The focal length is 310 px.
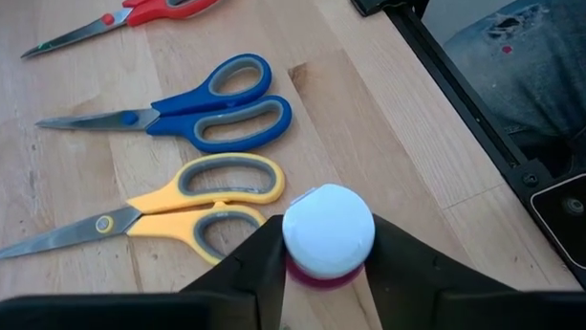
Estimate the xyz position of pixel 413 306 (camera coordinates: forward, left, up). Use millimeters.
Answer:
(67, -27, -31)

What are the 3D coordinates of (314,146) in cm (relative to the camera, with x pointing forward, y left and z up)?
(20.5, -1.4, 1.2)

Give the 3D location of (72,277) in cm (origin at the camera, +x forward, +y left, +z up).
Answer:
(18.9, 13.8, -7.0)

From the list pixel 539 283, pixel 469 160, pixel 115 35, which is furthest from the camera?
pixel 115 35

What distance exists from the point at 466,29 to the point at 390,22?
341 mm

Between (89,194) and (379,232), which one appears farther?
(89,194)

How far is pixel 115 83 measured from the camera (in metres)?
0.243

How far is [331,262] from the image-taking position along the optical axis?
83 millimetres

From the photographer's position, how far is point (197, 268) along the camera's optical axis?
184mm

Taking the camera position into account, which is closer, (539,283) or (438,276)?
(438,276)

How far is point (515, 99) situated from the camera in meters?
0.438

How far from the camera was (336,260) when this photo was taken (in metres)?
0.083

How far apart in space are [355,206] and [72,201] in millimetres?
208

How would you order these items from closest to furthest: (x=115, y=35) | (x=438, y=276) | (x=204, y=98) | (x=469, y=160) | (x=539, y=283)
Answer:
(x=438, y=276)
(x=539, y=283)
(x=469, y=160)
(x=204, y=98)
(x=115, y=35)

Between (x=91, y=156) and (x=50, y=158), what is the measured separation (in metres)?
0.033

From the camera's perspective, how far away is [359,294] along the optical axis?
169 mm

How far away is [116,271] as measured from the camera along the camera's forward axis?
0.617ft

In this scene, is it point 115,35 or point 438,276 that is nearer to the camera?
point 438,276

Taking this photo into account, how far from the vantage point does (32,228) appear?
20.5 cm

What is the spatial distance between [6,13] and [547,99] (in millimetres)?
629

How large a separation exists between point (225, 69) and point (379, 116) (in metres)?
0.113

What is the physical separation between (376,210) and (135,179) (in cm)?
16.0

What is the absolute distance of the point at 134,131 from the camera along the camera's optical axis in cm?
22.5
